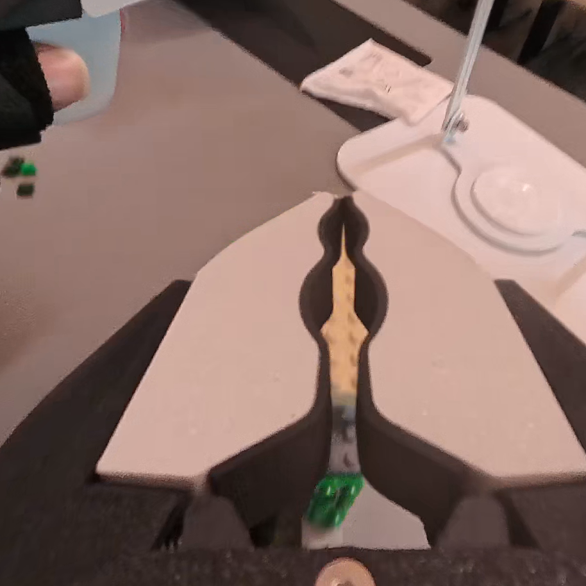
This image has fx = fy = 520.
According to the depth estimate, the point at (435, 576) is 5.3 centimetres from the camera.
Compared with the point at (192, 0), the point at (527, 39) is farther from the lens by 124.6 centimetres.
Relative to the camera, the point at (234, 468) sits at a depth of 6.9 centimetres.
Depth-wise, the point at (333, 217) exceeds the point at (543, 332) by 3.2 centimetres.
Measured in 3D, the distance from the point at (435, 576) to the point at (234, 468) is 2.7 centimetres.
